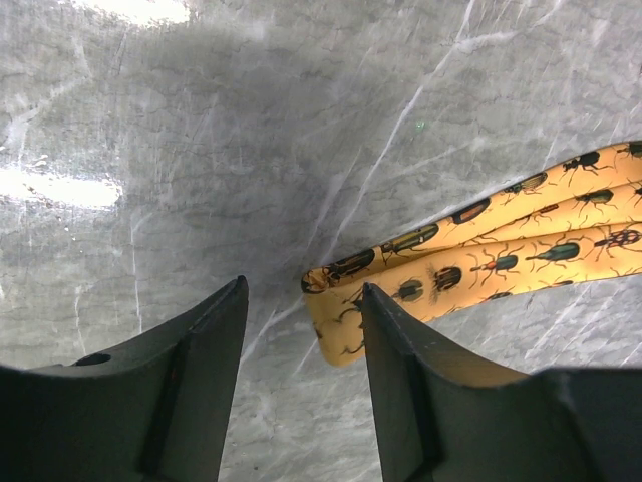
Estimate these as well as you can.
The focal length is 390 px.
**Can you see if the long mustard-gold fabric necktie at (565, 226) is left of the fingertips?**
no

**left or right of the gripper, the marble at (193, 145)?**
Hmm, left.

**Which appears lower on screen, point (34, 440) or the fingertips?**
Point (34, 440) is lower in the photo.

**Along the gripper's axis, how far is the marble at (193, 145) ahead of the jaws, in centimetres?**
About 3.9 cm along the axis.

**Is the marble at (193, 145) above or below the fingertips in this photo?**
In the photo, the marble at (193, 145) is above the fingertips.

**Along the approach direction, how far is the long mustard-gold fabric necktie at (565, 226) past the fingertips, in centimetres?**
6.3 cm in the pointing direction.

